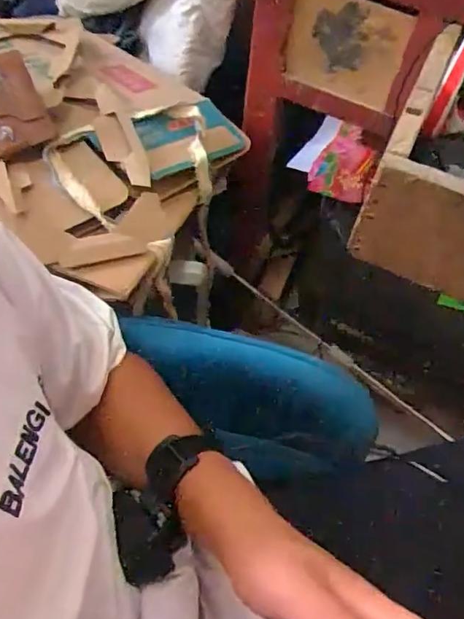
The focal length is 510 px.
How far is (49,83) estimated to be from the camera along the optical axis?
602 mm

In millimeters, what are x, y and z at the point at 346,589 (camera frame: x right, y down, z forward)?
(58, 142, 270)

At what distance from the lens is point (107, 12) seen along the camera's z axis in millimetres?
804

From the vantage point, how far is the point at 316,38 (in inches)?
22.30

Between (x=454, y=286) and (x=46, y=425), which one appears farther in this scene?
(x=454, y=286)

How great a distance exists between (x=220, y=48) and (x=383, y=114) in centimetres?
32.8

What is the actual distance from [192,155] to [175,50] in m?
0.295

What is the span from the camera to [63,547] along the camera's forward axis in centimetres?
27.5

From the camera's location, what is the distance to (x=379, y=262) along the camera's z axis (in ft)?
1.531

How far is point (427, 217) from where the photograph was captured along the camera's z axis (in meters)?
0.409

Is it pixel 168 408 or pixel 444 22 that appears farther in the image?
pixel 444 22

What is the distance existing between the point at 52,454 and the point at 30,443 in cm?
1.9

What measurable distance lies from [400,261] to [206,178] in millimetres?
256

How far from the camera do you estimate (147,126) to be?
0.599m

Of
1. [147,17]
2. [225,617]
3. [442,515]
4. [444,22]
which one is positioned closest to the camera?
[225,617]

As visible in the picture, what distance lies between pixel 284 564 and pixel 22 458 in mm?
149

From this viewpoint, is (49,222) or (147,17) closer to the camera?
(49,222)

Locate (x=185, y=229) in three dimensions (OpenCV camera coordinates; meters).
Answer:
(-0.055, -0.096, 0.605)

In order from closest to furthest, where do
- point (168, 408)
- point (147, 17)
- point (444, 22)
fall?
point (168, 408) → point (444, 22) → point (147, 17)

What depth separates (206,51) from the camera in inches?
30.61

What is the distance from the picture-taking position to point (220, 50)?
0.785 m

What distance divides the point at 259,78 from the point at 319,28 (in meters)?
0.109

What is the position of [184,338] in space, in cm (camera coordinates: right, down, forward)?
(-4.8, 2.9, 52.2)
